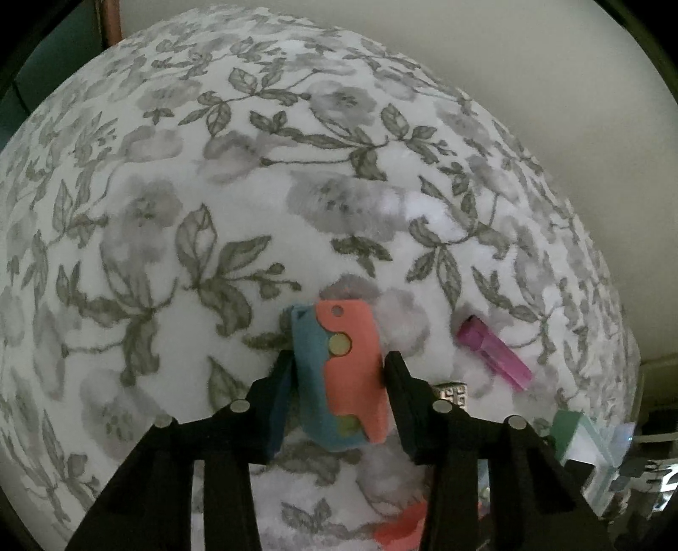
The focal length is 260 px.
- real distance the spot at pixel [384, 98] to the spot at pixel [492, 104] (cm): 19.9
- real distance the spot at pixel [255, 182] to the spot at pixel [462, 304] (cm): 15.2
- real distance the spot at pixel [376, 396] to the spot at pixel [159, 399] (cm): 11.2
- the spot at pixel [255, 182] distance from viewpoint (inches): 5.6
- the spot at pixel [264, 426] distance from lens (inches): 2.9
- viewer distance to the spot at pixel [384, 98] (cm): 19.6
